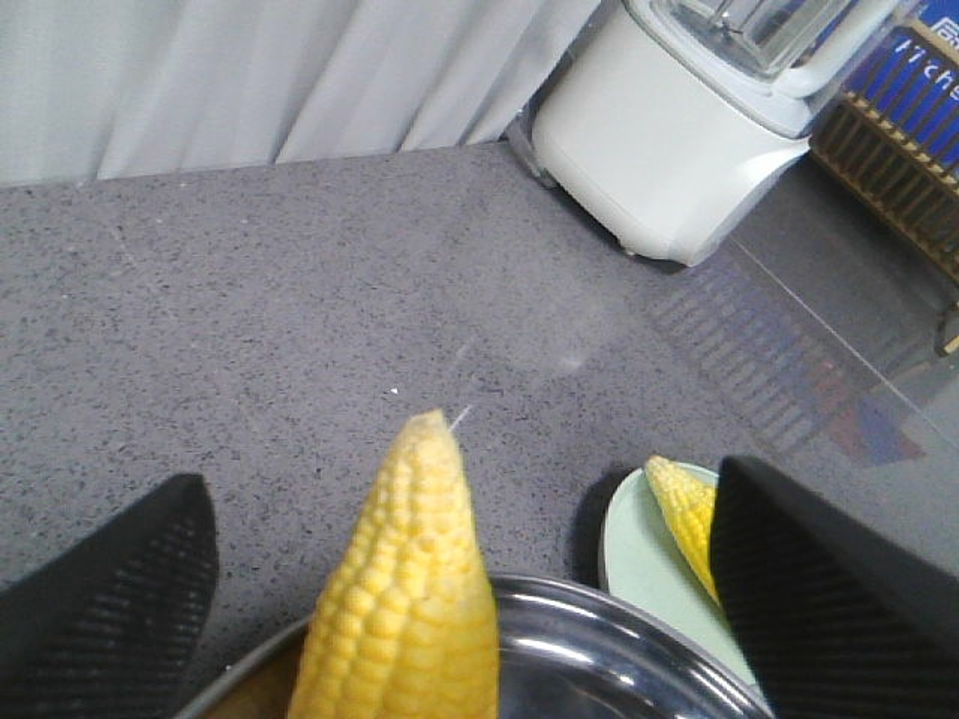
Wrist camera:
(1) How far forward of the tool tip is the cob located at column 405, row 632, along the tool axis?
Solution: 0.7 centimeters
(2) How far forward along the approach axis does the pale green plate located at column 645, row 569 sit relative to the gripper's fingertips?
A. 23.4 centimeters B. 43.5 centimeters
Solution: A
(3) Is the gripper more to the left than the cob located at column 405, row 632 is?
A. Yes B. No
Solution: B
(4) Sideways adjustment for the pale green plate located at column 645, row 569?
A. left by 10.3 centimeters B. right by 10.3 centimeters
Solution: B
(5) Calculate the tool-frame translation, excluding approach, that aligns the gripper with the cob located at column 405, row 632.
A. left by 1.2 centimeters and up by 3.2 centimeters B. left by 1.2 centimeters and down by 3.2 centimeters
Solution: B
